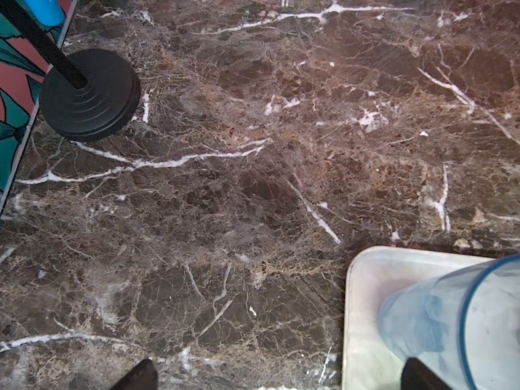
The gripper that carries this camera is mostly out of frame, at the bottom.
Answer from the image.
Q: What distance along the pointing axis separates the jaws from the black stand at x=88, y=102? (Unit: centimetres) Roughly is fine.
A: 26 cm more.
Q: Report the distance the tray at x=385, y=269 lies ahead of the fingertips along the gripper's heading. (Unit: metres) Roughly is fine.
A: About 0.15 m.
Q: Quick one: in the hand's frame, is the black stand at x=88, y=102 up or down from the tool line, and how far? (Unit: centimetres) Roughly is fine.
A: It's 7 cm up.
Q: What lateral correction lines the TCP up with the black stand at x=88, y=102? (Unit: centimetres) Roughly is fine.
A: Something like 21 cm to the left.
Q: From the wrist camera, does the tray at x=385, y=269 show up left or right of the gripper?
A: Pretty sure it's right.
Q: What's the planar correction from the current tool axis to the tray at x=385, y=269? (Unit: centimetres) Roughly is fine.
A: Move 11 cm to the right and 7 cm down.
